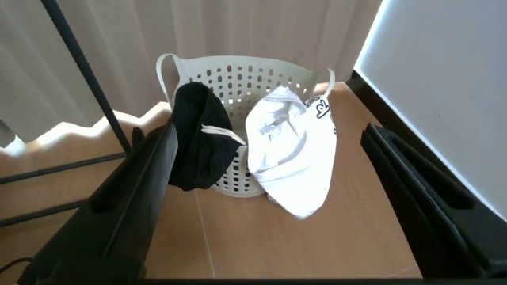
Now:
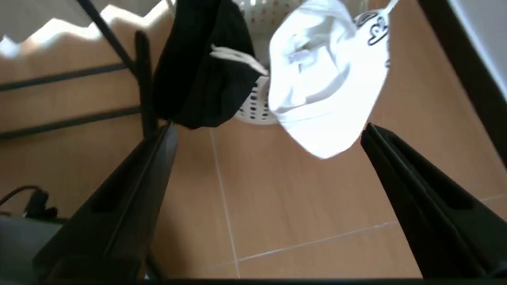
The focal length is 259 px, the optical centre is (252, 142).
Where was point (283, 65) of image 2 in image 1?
[257, 136]
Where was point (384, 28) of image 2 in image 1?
[326, 107]
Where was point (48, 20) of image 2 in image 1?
[58, 123]
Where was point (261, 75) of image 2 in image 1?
[240, 145]
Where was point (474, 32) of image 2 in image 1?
[403, 113]
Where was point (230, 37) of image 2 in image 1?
[215, 119]
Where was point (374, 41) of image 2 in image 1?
[321, 115]
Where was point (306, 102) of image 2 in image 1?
[278, 164]
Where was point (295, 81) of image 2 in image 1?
[267, 147]
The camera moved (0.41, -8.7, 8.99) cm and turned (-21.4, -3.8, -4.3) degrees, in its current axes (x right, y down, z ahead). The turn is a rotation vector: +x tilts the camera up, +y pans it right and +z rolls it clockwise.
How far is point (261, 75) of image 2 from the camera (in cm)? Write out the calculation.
Match in image 1: (240, 145)
Lens distortion: small
With the camera's turn undone = (240, 145) rotated by (21.4, 3.8, 4.3) degrees = (261, 44)
Parallax in y = 44 - 75 = -31 px
Pixels from centre = 44 - 142 = -98 px
Depth = (focal length * move down - pixels from centre * move ahead) / parallax = (259 * (-8.7) - (-98) * 8.99) / (-31) = (-2253.3 - (-881.02)) / (-31) = -1372.28 / (-31) = 44.3 cm
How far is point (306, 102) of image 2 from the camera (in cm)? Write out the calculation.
Match in image 1: (278, 164)
Lens distortion: small
With the camera's turn undone = (278, 164) rotated by (21.4, 3.8, 4.3) degrees = (299, 68)
Parallax in y = 68 - 102 = -34 px
Pixels from centre = 68 - 142 = -74 px
Depth = (focal length * move down - pixels from centre * move ahead) / parallax = (259 * (-8.7) - (-74) * 8.99) / (-34) = (-2253.3 - (-665.26)) / (-34) = -1588.04 / (-34) = 46.7 cm
